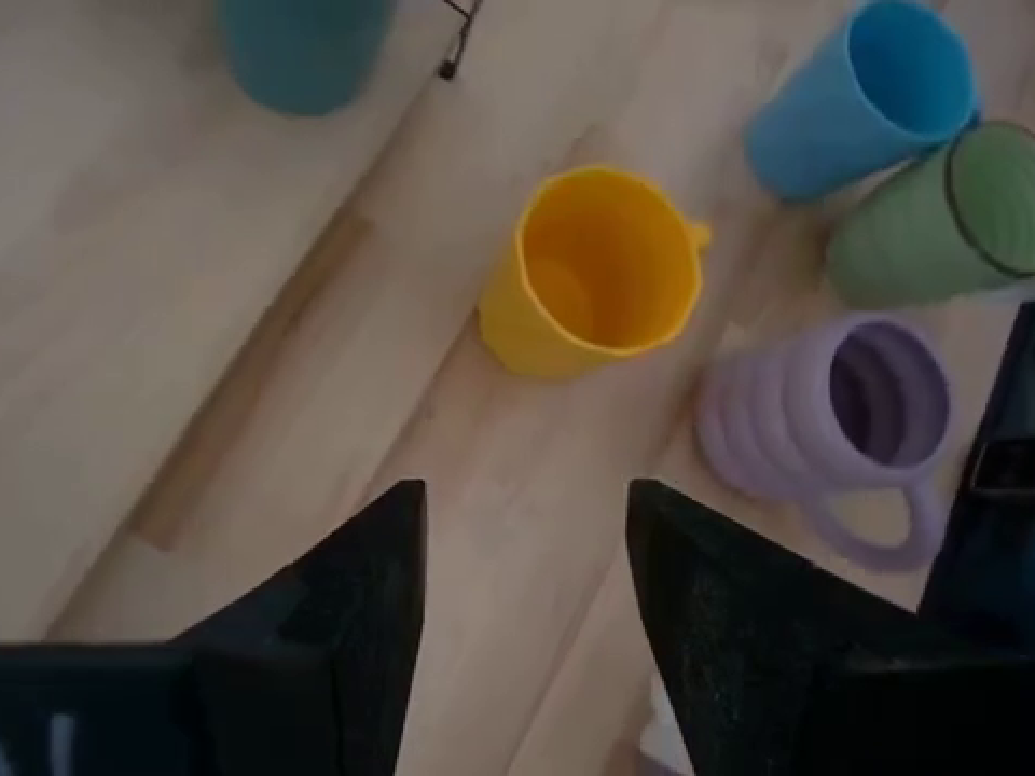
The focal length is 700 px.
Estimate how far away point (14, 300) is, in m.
0.291
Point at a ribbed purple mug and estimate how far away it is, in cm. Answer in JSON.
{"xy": [824, 408], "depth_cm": 31.6}
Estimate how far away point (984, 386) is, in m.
0.482
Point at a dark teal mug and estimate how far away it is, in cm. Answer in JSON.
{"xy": [302, 44], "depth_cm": 28.5}
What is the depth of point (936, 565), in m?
0.447
